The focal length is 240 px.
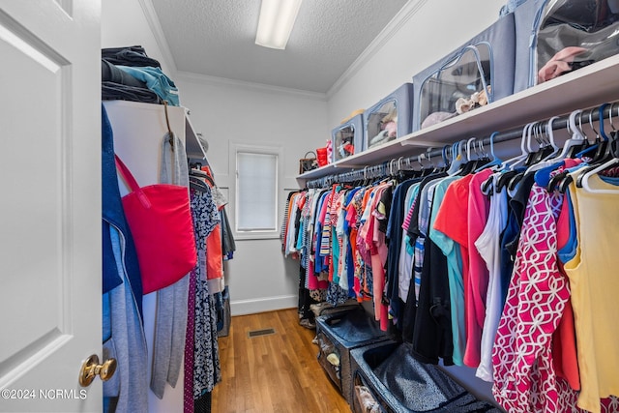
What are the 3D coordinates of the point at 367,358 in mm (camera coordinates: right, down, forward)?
(368, 971, 1542)

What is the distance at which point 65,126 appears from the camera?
511 millimetres

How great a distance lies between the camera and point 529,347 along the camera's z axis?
23.0 inches

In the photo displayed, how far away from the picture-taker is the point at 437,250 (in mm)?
881

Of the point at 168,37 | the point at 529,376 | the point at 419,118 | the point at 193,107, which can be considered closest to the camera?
the point at 529,376

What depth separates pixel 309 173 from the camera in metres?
2.67

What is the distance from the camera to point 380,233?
1.27m

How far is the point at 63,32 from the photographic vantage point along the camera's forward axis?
1.70 feet

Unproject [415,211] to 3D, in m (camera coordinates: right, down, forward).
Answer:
(0.44, 0.02, 1.00)

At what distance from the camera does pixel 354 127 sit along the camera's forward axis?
6.36ft

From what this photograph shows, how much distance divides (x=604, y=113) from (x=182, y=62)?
3035 millimetres

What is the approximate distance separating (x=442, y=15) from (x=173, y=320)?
2216mm

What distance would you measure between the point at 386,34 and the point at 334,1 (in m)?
0.54

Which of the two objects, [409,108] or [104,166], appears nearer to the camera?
[104,166]

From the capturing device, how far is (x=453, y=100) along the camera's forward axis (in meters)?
1.17

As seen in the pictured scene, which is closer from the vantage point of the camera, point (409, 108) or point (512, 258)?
point (512, 258)

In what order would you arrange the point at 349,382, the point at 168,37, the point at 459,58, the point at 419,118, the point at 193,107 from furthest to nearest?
the point at 193,107 > the point at 168,37 > the point at 349,382 > the point at 419,118 > the point at 459,58

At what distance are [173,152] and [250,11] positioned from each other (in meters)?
1.54

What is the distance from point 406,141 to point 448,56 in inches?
16.1

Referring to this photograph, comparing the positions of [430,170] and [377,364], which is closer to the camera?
[430,170]

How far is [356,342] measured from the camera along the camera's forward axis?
1680 mm

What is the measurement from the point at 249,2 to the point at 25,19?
5.72ft

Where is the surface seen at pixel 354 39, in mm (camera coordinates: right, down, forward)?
(397, -1477, 2129)
